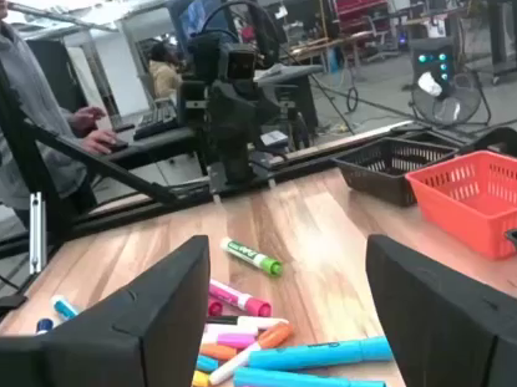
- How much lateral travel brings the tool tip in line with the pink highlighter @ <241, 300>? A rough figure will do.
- left 2 cm
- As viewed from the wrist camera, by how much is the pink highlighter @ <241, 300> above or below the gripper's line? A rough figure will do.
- down 21 cm
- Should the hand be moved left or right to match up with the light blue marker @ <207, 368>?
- left
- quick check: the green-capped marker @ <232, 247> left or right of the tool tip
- left
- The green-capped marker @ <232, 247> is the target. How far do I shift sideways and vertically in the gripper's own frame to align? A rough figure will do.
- left 3 cm, then down 22 cm
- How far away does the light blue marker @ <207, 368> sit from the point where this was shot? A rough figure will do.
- about 35 cm
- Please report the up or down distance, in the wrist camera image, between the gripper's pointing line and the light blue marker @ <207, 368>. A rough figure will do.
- down 22 cm
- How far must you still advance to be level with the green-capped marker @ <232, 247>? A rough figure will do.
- about 38 cm
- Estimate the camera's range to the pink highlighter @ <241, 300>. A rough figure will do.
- about 43 cm
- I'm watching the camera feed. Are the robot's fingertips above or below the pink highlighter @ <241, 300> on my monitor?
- above
